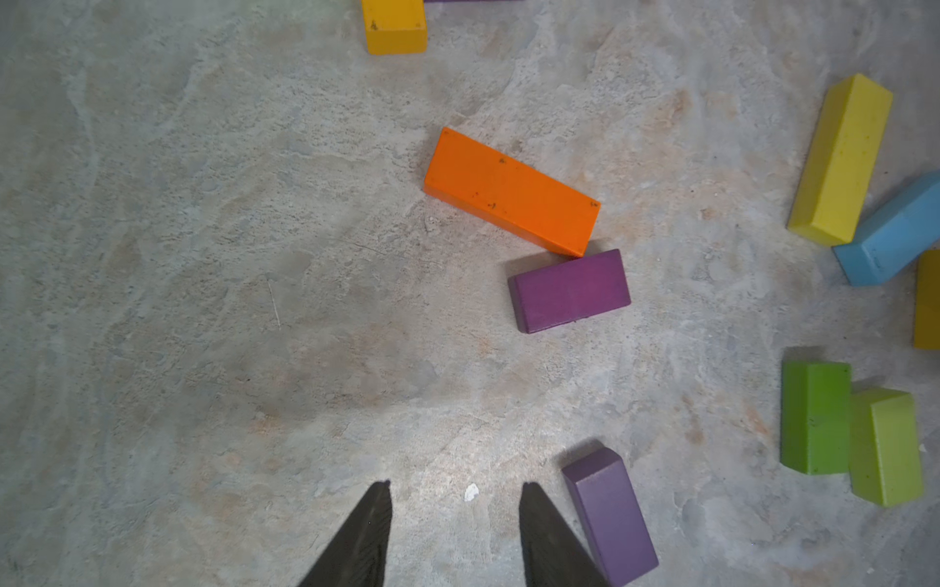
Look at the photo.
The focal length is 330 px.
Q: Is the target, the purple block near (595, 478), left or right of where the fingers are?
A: right
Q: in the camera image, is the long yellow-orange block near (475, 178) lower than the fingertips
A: no
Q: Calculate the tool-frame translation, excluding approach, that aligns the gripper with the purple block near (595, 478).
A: right: 7.1 cm, down: 6.0 cm
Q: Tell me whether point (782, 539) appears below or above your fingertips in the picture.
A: below
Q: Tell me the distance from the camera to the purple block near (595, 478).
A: approximately 16.8 cm
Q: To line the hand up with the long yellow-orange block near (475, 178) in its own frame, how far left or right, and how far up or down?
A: right: 0.9 cm, up: 6.9 cm
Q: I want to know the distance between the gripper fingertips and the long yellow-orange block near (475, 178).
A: approximately 12.7 cm
